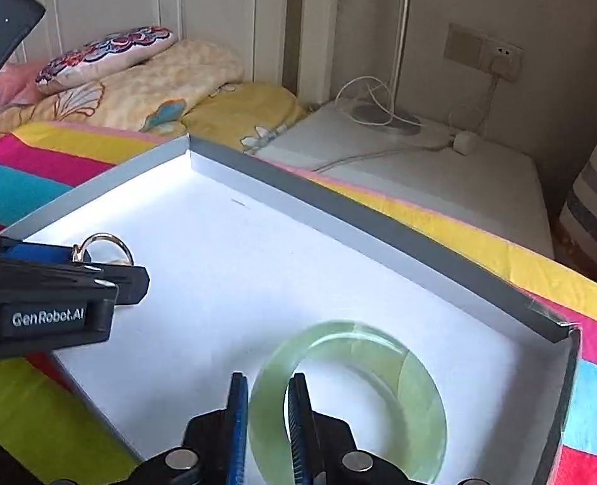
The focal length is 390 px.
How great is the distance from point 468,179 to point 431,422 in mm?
595

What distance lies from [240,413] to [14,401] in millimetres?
130

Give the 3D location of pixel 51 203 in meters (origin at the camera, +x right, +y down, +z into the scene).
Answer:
(-0.150, -0.028, 0.203)

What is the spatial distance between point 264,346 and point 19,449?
127mm

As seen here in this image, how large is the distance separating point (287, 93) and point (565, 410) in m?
0.898

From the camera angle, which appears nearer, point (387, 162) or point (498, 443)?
point (498, 443)

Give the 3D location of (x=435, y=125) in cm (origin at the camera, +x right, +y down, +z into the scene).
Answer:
(31.4, -27.1, 82.0)

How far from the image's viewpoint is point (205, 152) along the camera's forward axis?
27.6 cm

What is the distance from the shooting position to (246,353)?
17.0 centimetres

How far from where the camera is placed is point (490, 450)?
138 mm

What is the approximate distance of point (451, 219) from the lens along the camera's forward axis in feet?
0.900

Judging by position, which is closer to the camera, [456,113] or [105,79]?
[105,79]

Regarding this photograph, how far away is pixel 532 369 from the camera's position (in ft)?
0.556

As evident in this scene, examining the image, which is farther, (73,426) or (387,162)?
(387,162)

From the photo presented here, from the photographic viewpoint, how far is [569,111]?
696mm

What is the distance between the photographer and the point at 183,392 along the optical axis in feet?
0.494

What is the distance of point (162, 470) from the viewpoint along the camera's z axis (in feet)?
0.210
